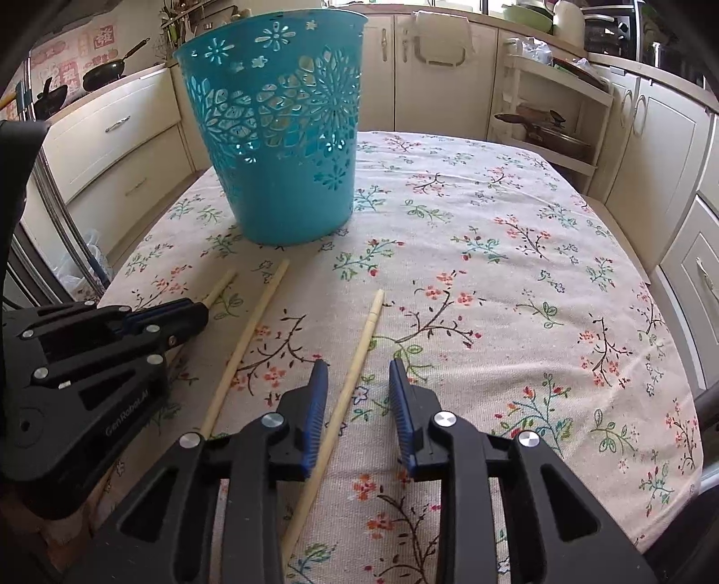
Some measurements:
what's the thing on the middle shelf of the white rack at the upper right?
it looks like a pan with a handle.
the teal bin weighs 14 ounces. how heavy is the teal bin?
14 ounces
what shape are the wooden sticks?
long, thin and straight
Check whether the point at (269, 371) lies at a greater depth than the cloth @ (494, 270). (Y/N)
N
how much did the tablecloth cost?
can't tell from the photo
